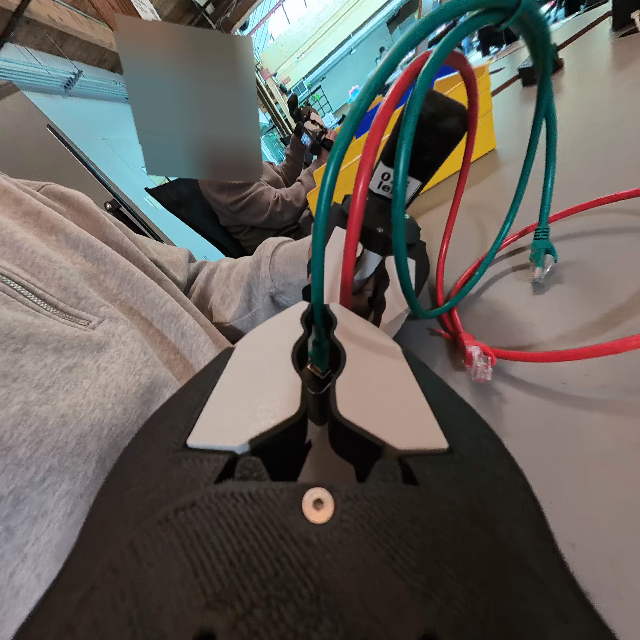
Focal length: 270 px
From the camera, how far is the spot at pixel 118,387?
21.4cm
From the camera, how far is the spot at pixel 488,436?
6.8cm
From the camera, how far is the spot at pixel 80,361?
20.7cm
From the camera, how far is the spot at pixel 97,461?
18.4cm
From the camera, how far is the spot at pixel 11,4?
240.9cm
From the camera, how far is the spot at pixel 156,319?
28.4cm
